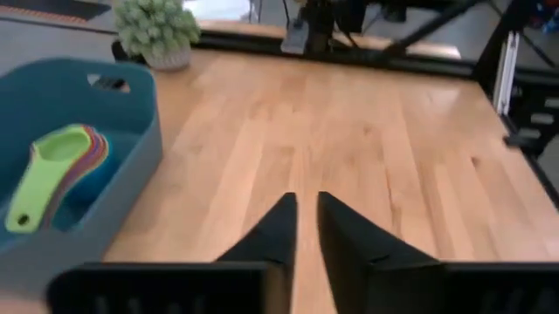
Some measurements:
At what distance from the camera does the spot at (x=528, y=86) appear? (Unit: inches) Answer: 24.4 in
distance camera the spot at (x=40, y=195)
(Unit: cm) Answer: 27.7 cm
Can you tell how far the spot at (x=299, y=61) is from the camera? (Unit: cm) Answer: 64.8 cm
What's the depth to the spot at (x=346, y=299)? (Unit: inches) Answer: 3.0 in
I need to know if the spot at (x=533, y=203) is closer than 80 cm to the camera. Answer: yes
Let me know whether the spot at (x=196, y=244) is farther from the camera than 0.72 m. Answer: no
